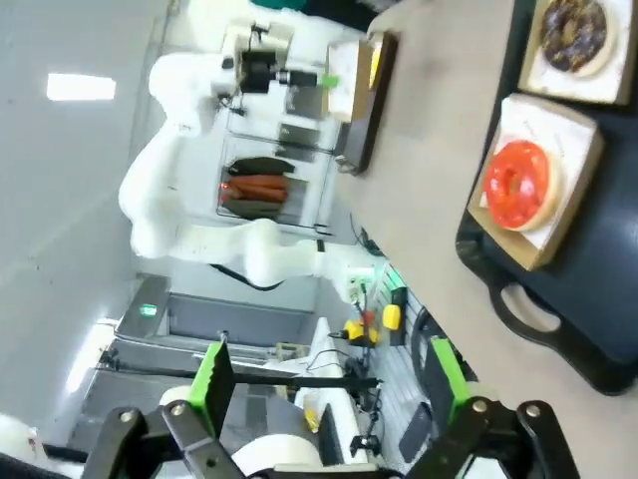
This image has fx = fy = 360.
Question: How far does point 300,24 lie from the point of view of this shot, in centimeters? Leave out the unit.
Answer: 362.1

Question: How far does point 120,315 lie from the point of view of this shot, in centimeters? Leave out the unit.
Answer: 379.7

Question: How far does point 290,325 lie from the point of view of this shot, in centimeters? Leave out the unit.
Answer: 488.1

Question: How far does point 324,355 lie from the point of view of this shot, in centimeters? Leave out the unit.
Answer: 120.3

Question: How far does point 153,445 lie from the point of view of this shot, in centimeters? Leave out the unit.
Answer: 8.7

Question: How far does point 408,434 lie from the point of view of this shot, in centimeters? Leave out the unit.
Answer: 73.3

